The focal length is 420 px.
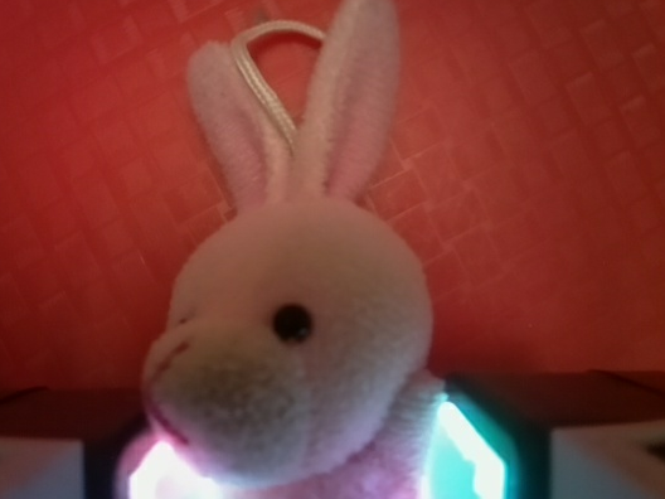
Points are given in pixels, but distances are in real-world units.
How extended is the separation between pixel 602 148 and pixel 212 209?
87 mm

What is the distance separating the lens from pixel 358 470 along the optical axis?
2.85 inches

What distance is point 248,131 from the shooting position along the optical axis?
7.9 cm

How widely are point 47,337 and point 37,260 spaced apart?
0.69 inches

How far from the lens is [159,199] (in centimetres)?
8.8

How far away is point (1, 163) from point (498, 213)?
111 millimetres

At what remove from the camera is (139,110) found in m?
0.087

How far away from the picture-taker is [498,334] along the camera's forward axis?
9.3 cm

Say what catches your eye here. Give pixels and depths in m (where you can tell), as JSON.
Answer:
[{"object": "tray floor", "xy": [569, 145], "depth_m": 0.093}, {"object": "pink bunny", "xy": [294, 347]}]

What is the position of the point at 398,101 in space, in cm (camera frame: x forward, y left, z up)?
(9.0, -1.4, 3.1)

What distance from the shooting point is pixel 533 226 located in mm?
93

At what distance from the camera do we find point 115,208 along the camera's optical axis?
0.286ft

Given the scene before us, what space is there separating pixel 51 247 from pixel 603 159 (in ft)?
0.409

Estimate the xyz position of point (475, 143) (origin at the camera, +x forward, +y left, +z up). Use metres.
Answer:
(0.092, -0.031, 0.023)

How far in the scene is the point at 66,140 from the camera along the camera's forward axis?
0.086 metres
